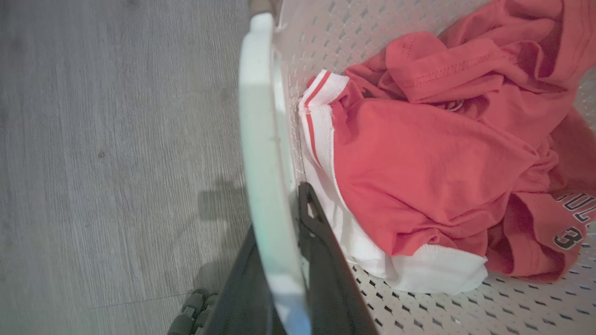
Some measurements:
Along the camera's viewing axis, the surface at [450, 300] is 15.8 centimeters out.
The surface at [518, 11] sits 14.8 centimeters from the camera.
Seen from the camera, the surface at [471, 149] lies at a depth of 15.2 centimeters.
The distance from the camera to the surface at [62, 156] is 33.7 centimeters.
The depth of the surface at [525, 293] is 15.1 centimeters.
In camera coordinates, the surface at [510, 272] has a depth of 15.9 centimeters.
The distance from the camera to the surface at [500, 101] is 15.4 centimeters.
